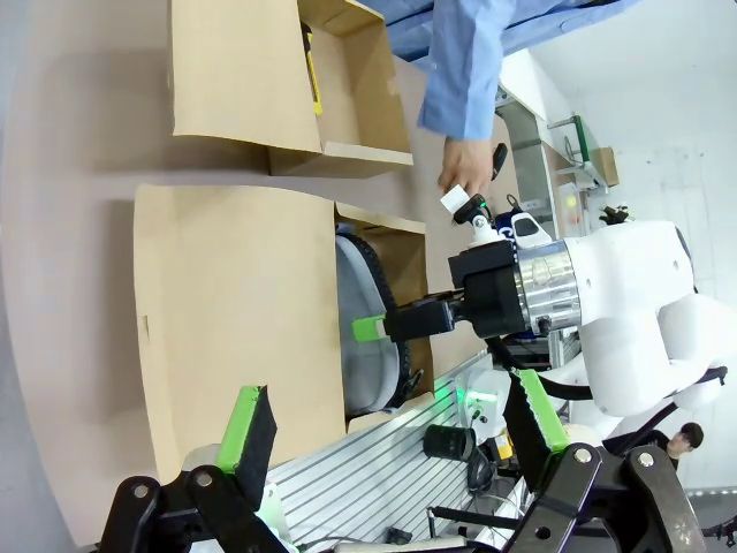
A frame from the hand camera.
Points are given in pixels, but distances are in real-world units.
Length of the straight line joining the spot at [542, 88] and the spot at [607, 338]? Tell me briefly.

Just about 193.8cm.

Pick the nearer of the spot at [141, 331] and the spot at [542, 88]. Tell me briefly.

The spot at [141, 331] is the nearer one.

The spot at [168, 232] to the spot at [141, 331], how far? Tell me briefly.

Looks like 8.1cm.

